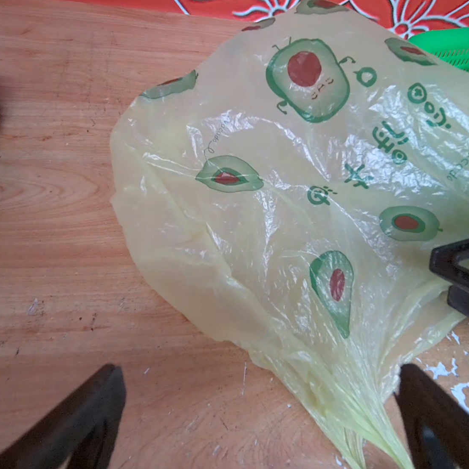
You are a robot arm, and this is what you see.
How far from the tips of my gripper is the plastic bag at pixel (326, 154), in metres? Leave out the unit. 0.140
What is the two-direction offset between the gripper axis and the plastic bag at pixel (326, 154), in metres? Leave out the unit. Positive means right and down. 0.044, -0.036
